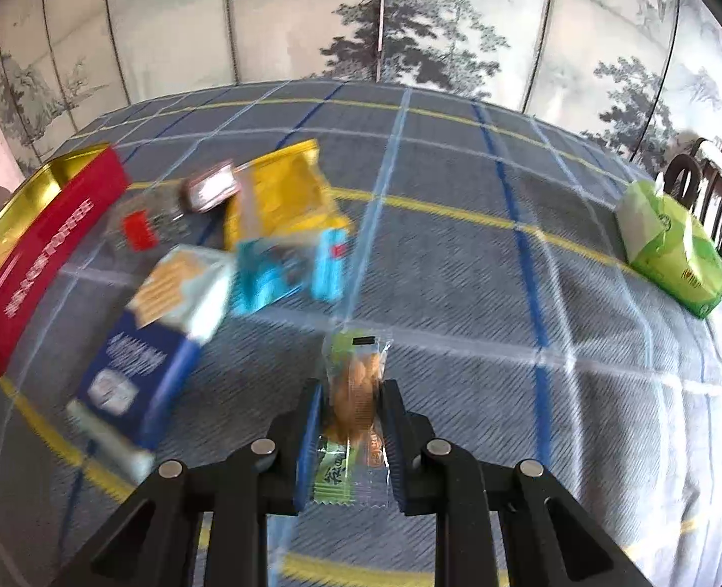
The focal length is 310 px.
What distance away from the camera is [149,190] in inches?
8.65

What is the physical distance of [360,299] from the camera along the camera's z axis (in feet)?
0.511

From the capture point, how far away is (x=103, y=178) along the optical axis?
0.190 m

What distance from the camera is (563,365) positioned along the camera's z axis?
0.135 metres

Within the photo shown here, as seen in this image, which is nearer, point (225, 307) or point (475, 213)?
point (225, 307)

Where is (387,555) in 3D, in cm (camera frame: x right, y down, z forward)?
(1.1, 9.7, 8.4)

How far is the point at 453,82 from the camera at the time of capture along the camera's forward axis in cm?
74.7

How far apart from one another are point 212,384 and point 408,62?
37.34 inches

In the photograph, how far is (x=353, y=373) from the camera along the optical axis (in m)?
0.114

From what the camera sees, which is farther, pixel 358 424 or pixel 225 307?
pixel 225 307

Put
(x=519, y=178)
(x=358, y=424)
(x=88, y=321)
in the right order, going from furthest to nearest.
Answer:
1. (x=519, y=178)
2. (x=88, y=321)
3. (x=358, y=424)

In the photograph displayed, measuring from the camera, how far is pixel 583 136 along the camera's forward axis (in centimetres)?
76.9

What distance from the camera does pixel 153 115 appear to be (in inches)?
14.61

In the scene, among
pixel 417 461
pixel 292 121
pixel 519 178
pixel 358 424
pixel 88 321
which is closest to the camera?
pixel 417 461

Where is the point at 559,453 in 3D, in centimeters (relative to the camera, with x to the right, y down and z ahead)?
(9.3, 7.3, 10.7)

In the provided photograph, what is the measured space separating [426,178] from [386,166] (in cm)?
3.5

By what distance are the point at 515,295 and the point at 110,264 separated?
265mm

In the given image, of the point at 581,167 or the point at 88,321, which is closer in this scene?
the point at 88,321

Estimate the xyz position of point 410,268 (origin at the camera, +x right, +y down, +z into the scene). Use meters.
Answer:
(0.027, -0.014, 0.170)

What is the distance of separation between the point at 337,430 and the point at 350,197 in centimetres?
15.8

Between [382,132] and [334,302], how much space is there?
0.216 metres

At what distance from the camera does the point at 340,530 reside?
9.0 centimetres

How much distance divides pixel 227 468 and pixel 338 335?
3.33 inches
